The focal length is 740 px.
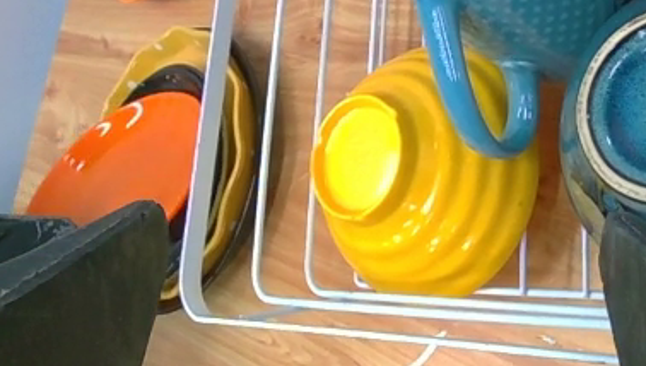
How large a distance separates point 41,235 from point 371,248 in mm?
229

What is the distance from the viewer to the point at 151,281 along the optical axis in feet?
0.480

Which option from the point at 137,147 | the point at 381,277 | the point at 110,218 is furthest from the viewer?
the point at 137,147

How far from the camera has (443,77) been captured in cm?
26.3

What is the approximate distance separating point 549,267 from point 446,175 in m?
0.071

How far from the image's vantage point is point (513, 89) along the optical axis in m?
0.293

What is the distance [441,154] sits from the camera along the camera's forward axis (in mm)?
302

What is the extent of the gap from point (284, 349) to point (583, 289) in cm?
21.1

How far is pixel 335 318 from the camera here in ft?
1.391

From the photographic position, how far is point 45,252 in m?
0.120

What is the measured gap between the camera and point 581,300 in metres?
0.312

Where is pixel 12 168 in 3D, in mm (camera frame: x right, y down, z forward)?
(-324, -17, 819)

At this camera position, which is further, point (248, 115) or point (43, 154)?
point (43, 154)

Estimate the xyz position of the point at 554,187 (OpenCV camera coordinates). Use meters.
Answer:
(0.108, 0.002, 0.332)

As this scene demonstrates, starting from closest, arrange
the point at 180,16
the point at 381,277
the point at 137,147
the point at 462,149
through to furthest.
the point at 462,149 → the point at 381,277 → the point at 137,147 → the point at 180,16

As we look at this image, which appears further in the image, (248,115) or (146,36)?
(146,36)

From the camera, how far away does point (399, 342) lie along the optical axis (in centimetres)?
38.6

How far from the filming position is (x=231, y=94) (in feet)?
1.554

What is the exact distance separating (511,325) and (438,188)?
84 millimetres

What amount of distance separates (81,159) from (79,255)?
46.6 centimetres

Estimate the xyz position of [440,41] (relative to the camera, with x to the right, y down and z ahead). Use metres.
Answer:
(0.042, -0.050, 0.257)

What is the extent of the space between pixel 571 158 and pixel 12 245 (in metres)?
0.341
